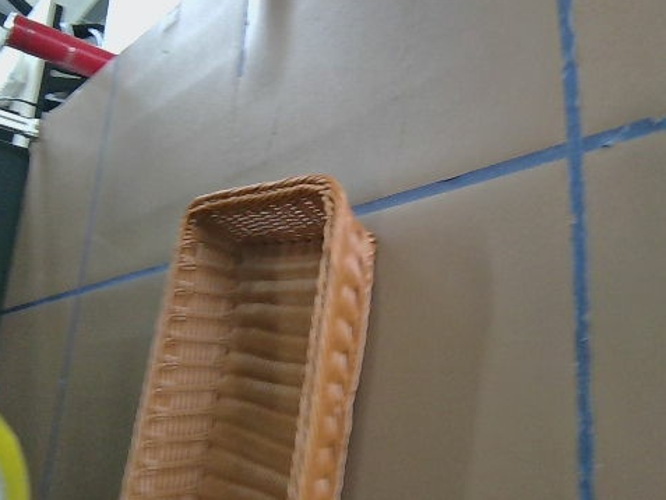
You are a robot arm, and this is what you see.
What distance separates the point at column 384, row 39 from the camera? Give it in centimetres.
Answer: Maybe 55.3 cm.
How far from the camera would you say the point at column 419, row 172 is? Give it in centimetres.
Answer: Roughly 48.9 cm.
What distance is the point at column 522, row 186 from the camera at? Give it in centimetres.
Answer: The point at column 522, row 186 sits about 41.5 cm away.
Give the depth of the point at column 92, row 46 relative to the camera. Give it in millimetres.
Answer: About 1315 mm from the camera.
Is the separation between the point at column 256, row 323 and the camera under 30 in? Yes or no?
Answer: Yes
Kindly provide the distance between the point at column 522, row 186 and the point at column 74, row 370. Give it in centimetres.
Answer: approx 74.7 cm
